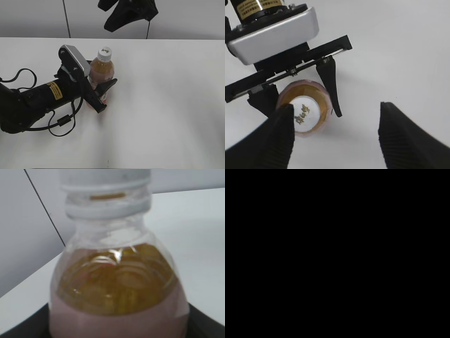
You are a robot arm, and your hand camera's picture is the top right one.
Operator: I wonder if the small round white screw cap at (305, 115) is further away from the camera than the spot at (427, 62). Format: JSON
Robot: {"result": false}
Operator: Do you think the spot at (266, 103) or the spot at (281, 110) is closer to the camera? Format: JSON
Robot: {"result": "spot at (281, 110)"}
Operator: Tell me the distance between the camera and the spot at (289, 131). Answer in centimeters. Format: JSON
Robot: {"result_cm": 10.7}
